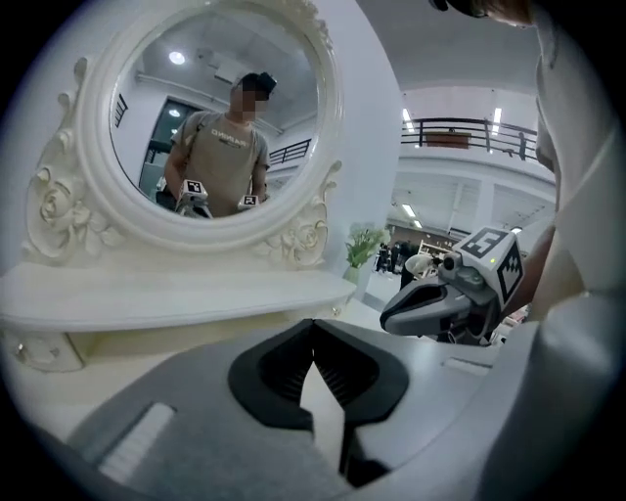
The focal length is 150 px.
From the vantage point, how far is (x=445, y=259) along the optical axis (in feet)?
0.53

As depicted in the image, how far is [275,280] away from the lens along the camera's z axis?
308 mm

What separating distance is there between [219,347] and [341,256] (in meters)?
0.51

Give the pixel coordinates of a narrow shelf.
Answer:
(176, 294)

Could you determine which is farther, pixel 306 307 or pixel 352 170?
pixel 352 170

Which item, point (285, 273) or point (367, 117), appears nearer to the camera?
point (285, 273)

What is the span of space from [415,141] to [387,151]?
2897 millimetres

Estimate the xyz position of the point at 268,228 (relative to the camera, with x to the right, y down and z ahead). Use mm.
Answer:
(-90, -40, 293)

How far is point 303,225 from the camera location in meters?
0.36

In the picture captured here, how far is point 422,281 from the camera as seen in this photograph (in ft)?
0.60

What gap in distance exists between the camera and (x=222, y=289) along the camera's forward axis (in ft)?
0.71

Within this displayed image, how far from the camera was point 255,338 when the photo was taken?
0.232 feet

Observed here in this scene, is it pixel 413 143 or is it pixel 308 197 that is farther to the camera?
pixel 413 143

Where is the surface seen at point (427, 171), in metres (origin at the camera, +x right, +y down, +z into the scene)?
(2.038, -1.349, 2.030)

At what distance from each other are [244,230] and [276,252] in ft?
0.33

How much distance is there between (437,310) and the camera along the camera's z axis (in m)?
0.12

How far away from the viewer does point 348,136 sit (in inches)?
15.10

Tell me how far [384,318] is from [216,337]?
0.892ft
